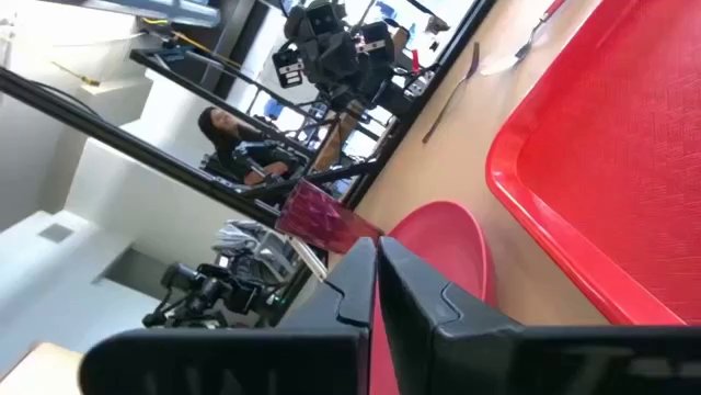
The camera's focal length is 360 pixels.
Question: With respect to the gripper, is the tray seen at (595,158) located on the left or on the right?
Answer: For the tray seen at (595,158), it's right.

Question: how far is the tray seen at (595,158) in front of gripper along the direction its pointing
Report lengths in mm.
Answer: Around 165 mm to go.

